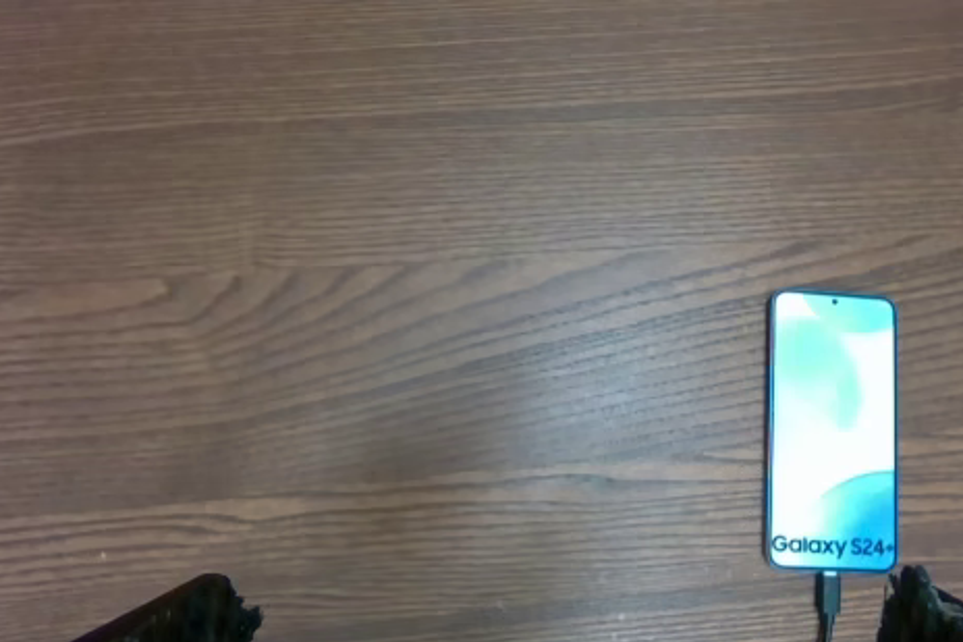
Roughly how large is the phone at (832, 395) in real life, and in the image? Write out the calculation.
True span ≈ 15.7 cm
Endpoints: (832, 293), (832, 570)
Span in pixels = 570 - 293 = 277 px
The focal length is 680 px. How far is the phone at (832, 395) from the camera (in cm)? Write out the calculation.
Distance from the camera = focal length × true span / span in pixels = 680 × 15.7 / 277 = 38.5 cm
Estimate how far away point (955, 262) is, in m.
0.41
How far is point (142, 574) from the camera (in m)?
0.35
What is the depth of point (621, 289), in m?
0.39
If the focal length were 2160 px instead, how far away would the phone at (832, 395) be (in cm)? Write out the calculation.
Distance from the camera = focal length × true span / span in pixels = 2160 × 15.7 / 277 = 122.4 cm
